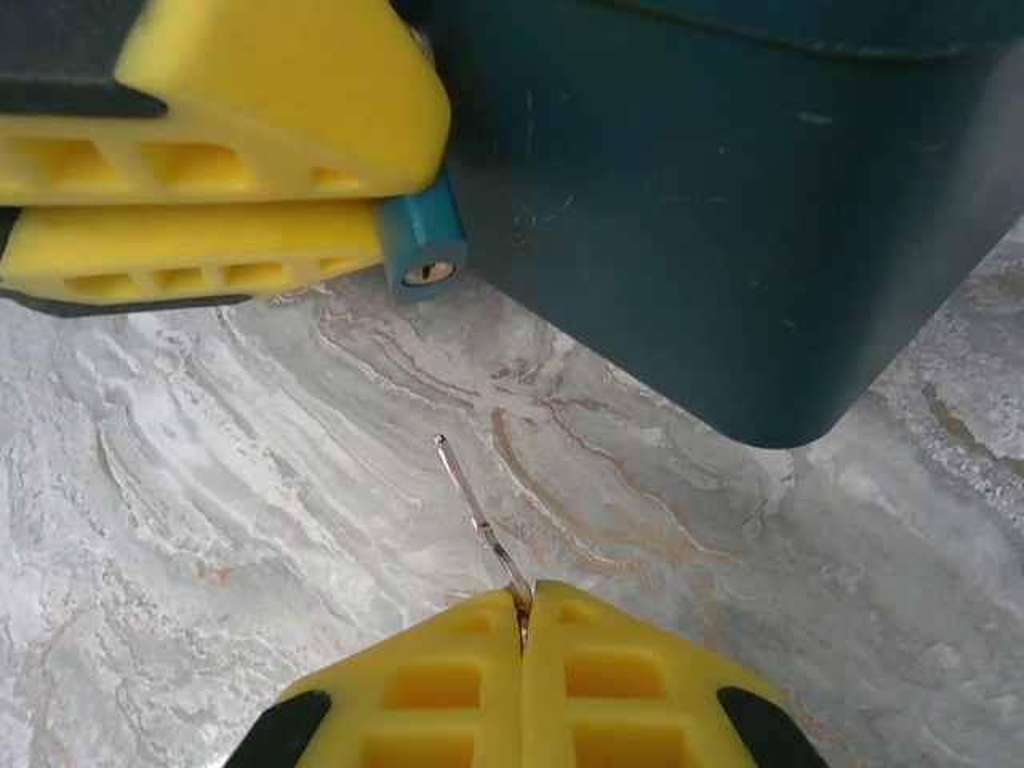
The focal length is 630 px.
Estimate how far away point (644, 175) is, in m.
0.08
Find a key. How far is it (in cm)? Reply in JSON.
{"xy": [477, 509], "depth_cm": 15.7}
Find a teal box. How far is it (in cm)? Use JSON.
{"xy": [720, 192], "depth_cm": 7.1}
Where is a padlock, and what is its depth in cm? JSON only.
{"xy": [420, 236], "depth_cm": 8.6}
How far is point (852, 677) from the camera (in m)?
0.13
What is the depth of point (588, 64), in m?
0.07
